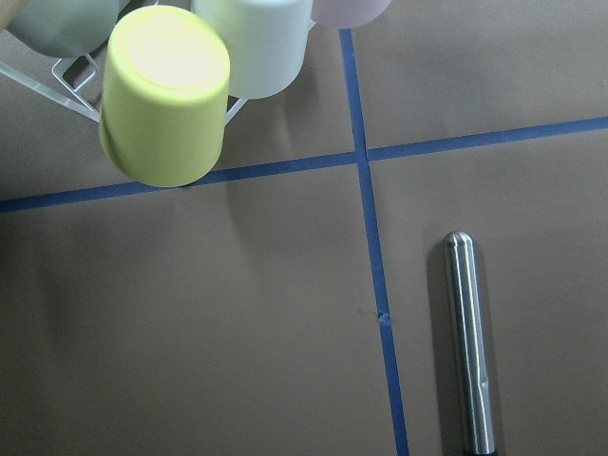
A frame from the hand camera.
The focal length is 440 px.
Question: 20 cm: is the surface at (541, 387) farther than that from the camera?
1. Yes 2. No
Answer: 1.

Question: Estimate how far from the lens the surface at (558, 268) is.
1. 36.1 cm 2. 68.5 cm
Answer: 1.

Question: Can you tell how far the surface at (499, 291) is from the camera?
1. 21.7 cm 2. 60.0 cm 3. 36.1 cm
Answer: 3.

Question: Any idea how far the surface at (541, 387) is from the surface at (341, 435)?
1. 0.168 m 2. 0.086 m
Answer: 1.

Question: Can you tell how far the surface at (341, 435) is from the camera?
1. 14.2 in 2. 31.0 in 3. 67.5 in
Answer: 1.

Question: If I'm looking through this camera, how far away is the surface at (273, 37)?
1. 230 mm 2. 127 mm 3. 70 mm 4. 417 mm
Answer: 1.

